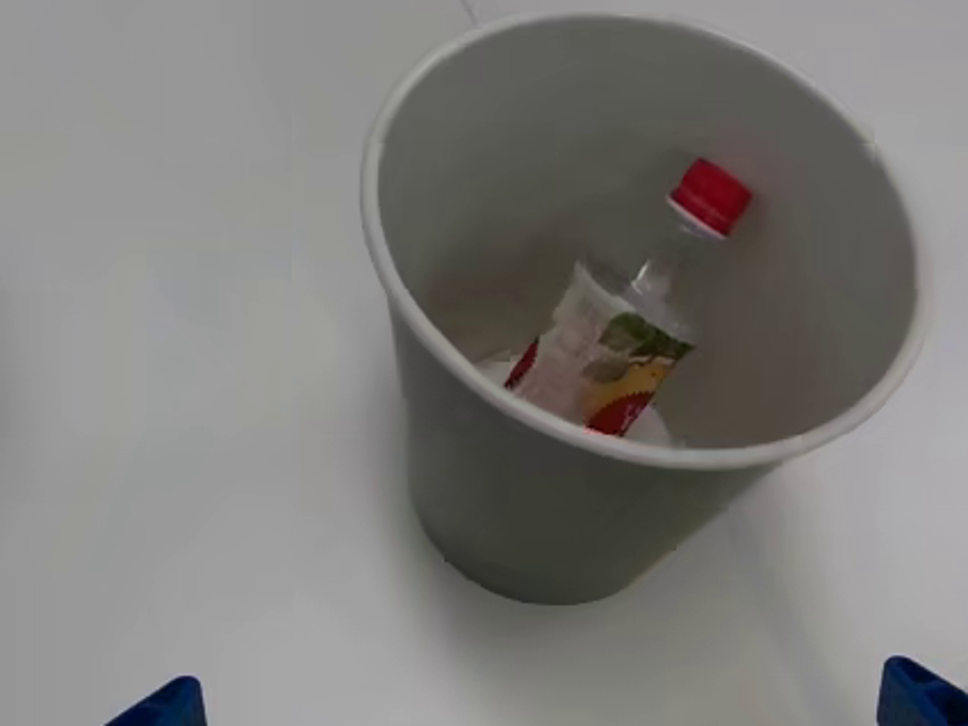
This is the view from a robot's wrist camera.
Query: How far off is the bottle seen at <604, 351> from whoever took this picture?
A: 26.4 cm
B: 39.6 cm
Result: B: 39.6 cm
Query: Across, is the red cap bigger than 5 cm?
A: Yes
B: No
Result: B: No
Query: How much distance separates the camera from the red cap?
A: 144.7 cm
B: 20.4 cm
C: 75.4 cm
D: 39.2 cm
Result: D: 39.2 cm
